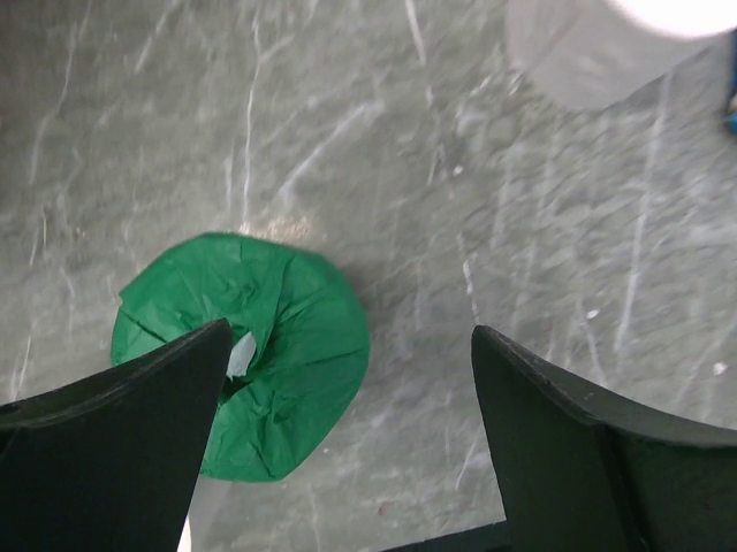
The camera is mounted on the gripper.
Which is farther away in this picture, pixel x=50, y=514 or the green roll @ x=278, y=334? The green roll @ x=278, y=334.
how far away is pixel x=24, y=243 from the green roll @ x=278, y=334 22.6 cm.
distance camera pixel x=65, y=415 7.3 cm.
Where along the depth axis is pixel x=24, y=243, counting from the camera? 30.2 cm.
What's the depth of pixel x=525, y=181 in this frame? 32.1 cm.
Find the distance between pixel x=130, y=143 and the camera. 30.5 cm.
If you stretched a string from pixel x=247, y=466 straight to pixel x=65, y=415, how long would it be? 14.2 cm.
